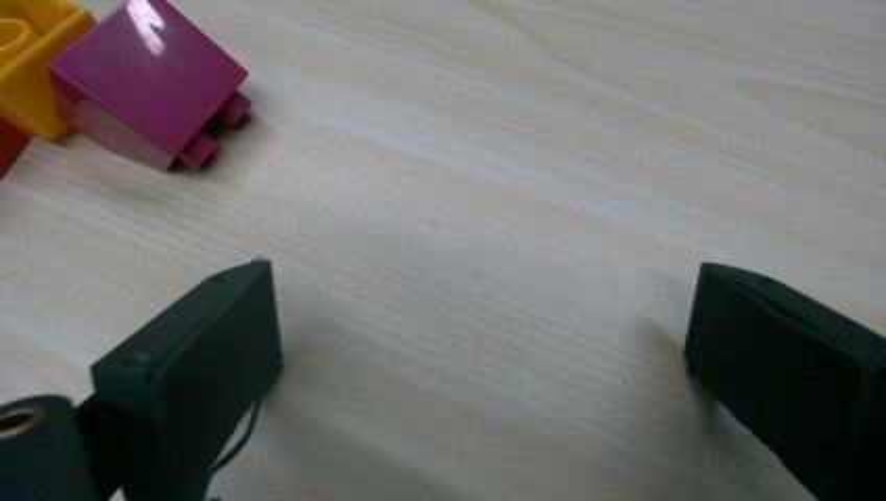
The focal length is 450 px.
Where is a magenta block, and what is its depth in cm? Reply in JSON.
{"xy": [145, 78], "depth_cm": 10.7}
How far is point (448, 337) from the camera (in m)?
0.103
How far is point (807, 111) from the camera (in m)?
0.135
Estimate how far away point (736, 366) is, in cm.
7.8
